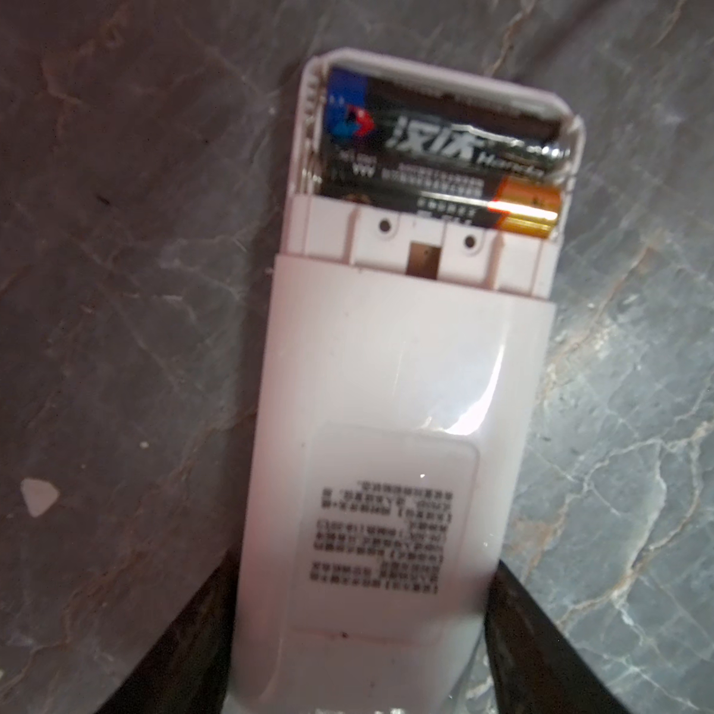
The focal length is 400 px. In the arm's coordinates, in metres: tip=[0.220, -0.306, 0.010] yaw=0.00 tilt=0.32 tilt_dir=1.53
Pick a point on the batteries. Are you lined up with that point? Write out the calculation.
Batteries: at (441, 155)
Where the gripper would land: (354, 587)
Offset right in the picture: about 0.016 m
Offset up in the picture: about 0.087 m
Picture right, in the arm's axes = (cos(yaw), sin(yaw)) = (cos(0.00), sin(0.00)) = (1.000, 0.000)
Picture up, in the arm's axes = (-sin(yaw), cos(yaw)) = (0.000, 1.000)
Move = offset right * picture right + offset up * picture up = 0.016 * (1.000, 0.000) + 0.087 * (0.000, 1.000) = (0.016, 0.087) m
New position = tip + move = (0.220, -0.306) + (0.016, 0.087) = (0.236, -0.219) m
Length of the move = sqrt(0.016^2 + 0.087^2) = 0.088 m
Lined up (within 0.02 m)? 0.088 >= 0.02, so no
